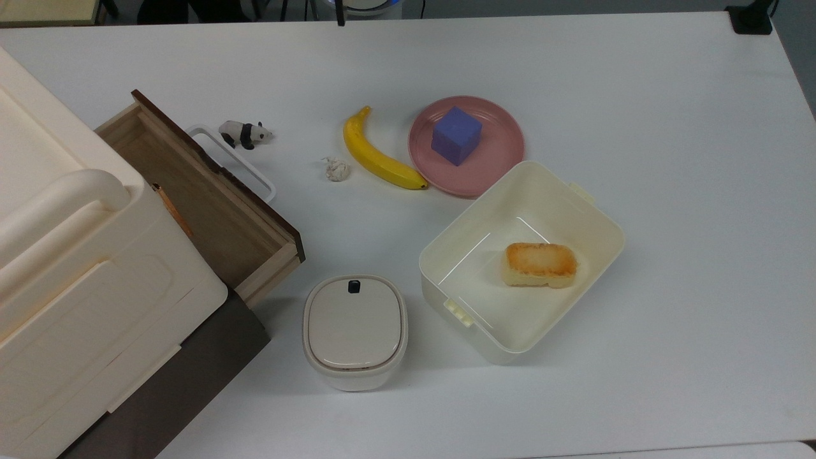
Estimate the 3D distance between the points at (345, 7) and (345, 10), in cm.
0.5
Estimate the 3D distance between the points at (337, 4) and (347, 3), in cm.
1.3
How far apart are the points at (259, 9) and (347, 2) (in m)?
0.100
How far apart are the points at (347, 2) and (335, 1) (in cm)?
1.6
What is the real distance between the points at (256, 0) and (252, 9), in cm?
1.1
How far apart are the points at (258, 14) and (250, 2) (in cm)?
1.7
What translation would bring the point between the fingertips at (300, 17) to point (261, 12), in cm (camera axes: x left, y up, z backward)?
4.3, 0.5, 0.2
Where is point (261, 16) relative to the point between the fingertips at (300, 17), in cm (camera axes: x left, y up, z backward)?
4.4, 0.1, 0.1
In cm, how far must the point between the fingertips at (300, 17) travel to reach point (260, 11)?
4.4
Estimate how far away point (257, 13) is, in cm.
61.9
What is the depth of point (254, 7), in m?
0.612
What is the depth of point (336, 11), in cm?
60.3
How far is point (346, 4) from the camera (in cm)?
59.8
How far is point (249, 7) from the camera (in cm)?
61.8
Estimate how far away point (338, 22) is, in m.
0.616
